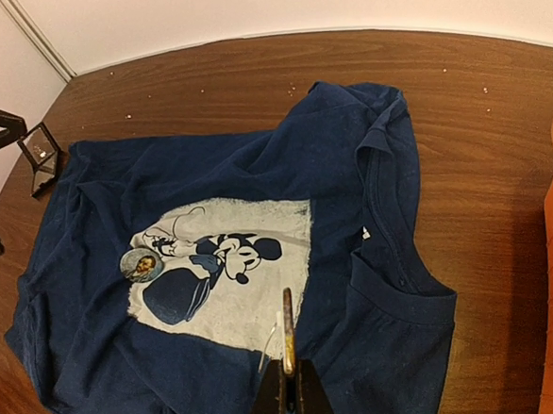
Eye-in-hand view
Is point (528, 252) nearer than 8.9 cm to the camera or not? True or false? False
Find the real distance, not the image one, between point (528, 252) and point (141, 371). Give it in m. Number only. 0.362
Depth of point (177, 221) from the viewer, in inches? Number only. 12.8
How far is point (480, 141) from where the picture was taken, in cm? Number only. 28.5
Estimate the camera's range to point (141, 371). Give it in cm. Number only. 24.6
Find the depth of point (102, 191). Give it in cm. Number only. 36.3
